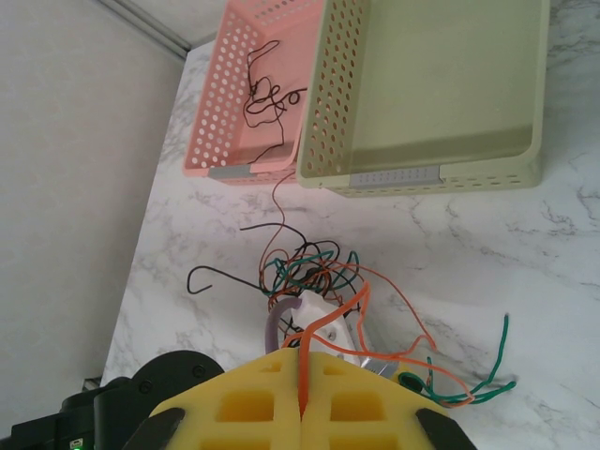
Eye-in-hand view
In camera coordinates, the baskets located at (412,178) has a depth of 0.291 m.
Of the spot at (504,395) and the spot at (190,256), nearest the camera position is the spot at (504,395).
From where the picture was taken, the spot at (234,146) is about 0.575 m away.
Between the spot at (381,193) and the spot at (149,349), the one lying at greater depth is the spot at (149,349).
